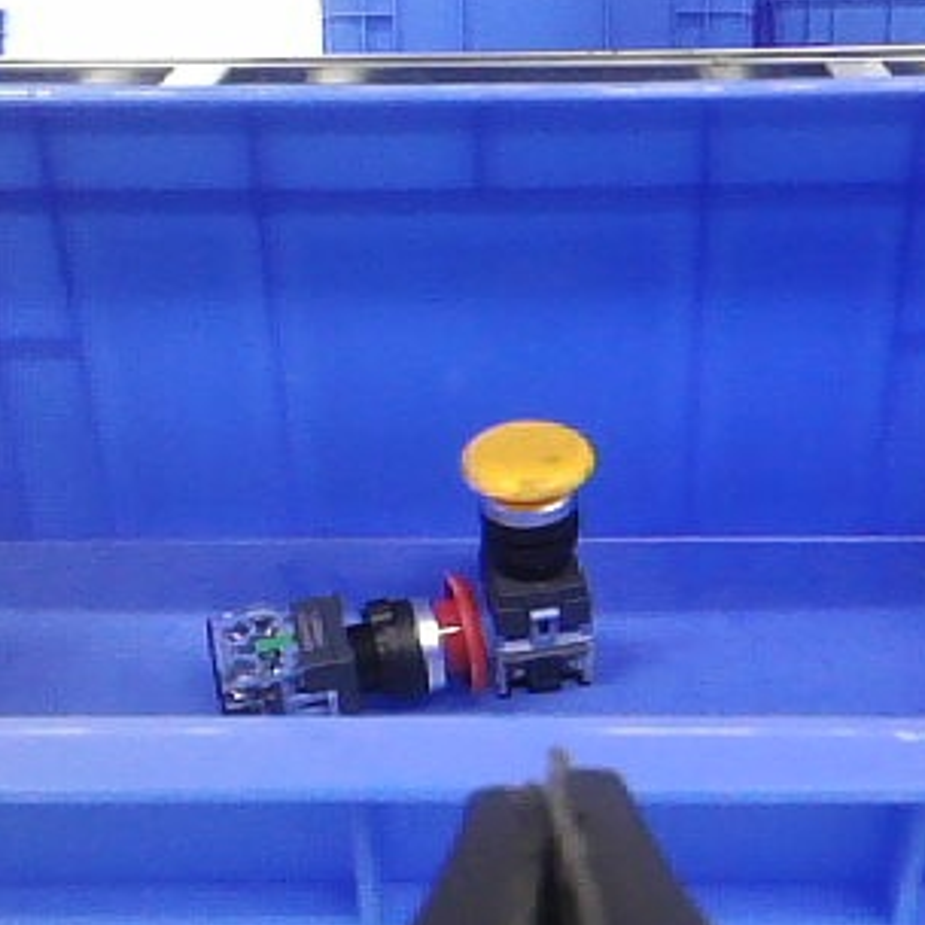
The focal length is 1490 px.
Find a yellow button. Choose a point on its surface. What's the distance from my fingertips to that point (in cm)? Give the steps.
Where the fingertips would meet: at (549, 890), depth ~ 11.7 cm
Yellow button: at (524, 464), depth ~ 41.9 cm
Forward = object depth - fingertip depth = 41.9 - 11.7 = 30.2 cm
Right of the fingertips ~ -0.5 cm
Down from the fingertips ~ -3.8 cm
Distance = sqrt(forward**2 + right**2 + down**2) = sqrt(30.2**2 + (-0.5)**2 + (-3.8)**2) = 30.4 cm
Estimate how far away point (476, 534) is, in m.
0.516
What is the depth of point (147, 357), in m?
0.486
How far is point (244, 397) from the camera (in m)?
0.492
